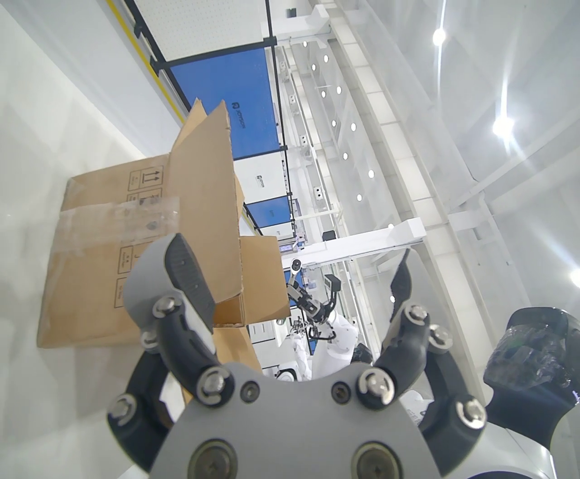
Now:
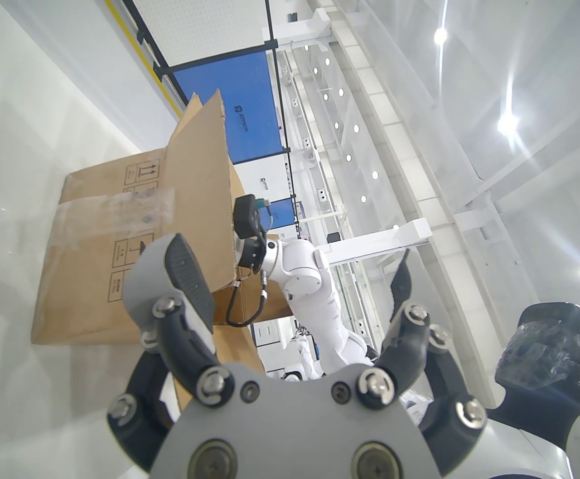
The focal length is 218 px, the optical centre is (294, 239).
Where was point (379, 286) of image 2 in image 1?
[373, 285]
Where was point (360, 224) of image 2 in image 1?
[355, 223]
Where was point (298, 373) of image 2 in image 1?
[292, 370]
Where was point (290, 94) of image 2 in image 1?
[287, 91]
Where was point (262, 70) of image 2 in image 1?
[260, 67]
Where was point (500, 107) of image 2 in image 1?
[496, 109]
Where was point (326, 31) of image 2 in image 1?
[325, 28]
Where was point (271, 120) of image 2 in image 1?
[268, 117]
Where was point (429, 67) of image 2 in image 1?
[427, 68]
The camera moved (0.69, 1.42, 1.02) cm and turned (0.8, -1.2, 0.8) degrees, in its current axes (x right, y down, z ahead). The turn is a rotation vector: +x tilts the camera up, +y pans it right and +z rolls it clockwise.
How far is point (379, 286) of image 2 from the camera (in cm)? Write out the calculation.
Same point in image 1: (373, 285)
Lens distortion: small
With the camera's turn undone = (373, 285) rotated by (-0.8, 1.2, -0.8) degrees = (379, 287)
Parallax in y = 287 − 286 = 1 px, too small to triangulate
Depth by eye ≈ 651.7 cm
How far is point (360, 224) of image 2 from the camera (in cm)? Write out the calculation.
Same point in image 1: (355, 223)
Lens distortion: small
With the camera's turn undone = (355, 223) rotated by (-0.8, 1.2, -0.8) degrees = (360, 225)
Parallax in y = 225 − 224 = 1 px, too small to triangulate
Depth by eye ≈ 644.3 cm
